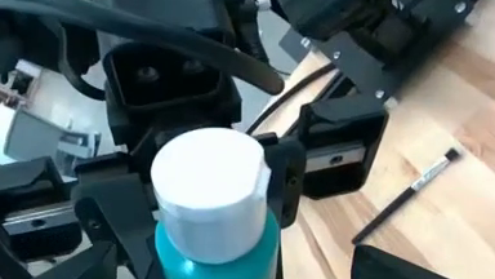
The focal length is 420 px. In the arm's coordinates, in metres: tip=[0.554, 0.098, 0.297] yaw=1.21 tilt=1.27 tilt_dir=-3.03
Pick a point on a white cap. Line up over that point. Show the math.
White cap: pixel (209, 172)
Where the gripper would land: (237, 260)
Error right in the image ≈ 0.016 m (measured parallel to the ground, though from here the point appears left of the landing spot)
Error up in the image ≈ 0.009 m
Image right, in the arm's axes = (cos(yaw), sin(yaw)) = (cos(1.21), sin(1.21)) = (0.353, 0.936)
Image up, in the arm's axes = (-sin(yaw), cos(yaw)) = (-0.936, 0.353)
Move = error right × image right + error up × image up = 0.016 × (0.353, 0.936) + 0.009 × (-0.936, 0.353) = (-0.003, 0.018) m
Target = tip + move = (0.554, 0.098) + (-0.003, 0.018) = (0.551, 0.116) m
Distance to move = √((-0.003)² + 0.018²) = 0.018 m
Lined up to begin with (within 0.02 m)? 0.018 < 0.02, so yes
